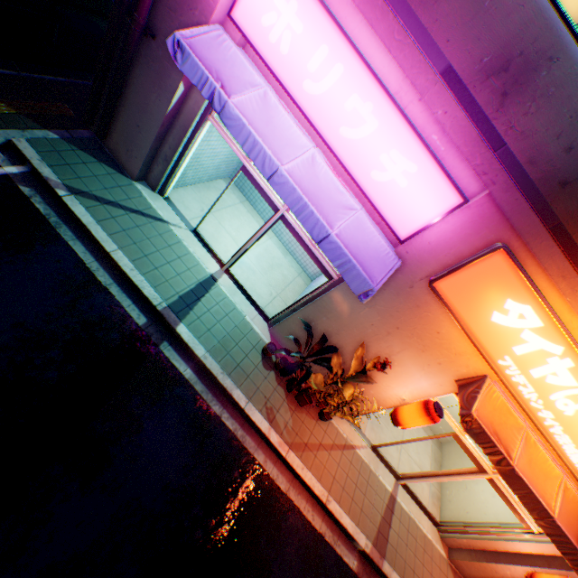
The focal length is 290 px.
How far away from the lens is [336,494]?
6.52 meters

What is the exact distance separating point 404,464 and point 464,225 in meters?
7.43

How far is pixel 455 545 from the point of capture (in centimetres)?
797

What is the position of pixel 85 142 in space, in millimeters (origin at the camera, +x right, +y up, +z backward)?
(-4605, 3319, -6535)

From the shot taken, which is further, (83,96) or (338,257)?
(83,96)

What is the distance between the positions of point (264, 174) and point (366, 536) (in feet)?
26.1

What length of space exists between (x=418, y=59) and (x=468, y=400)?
17.8 ft

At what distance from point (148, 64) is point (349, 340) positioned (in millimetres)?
6793

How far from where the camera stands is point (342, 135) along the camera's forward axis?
181 inches

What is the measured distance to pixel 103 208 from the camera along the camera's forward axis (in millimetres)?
6059

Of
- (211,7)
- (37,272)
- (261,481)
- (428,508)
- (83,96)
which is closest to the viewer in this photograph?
(211,7)

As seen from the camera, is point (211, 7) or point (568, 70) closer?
point (568, 70)

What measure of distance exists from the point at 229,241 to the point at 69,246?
3705 millimetres

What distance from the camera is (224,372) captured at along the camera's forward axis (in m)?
6.11

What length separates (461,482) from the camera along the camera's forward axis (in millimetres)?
8891

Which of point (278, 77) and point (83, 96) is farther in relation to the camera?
point (83, 96)

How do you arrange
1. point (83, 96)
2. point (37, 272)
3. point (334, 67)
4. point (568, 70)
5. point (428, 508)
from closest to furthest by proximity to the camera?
point (568, 70)
point (334, 67)
point (37, 272)
point (83, 96)
point (428, 508)

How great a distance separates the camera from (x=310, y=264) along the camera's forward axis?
381 inches

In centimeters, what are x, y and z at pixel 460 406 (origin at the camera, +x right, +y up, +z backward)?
(309, -213, -522)

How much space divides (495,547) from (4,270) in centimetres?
1227

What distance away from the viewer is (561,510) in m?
5.46

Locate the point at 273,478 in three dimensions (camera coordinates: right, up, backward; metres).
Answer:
(-0.32, -3.88, -5.93)

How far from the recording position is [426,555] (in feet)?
24.4
